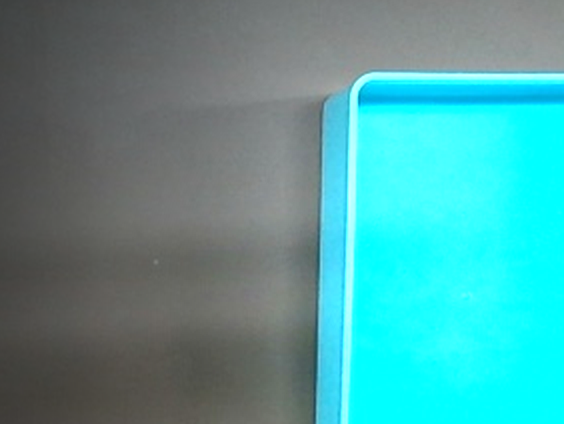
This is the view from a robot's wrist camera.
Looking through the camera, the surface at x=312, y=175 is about 576mm away.
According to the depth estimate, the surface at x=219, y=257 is 570mm from the camera.
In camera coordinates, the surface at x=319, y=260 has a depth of 584mm.
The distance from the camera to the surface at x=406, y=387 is 608mm.
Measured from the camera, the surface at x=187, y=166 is 557mm away.
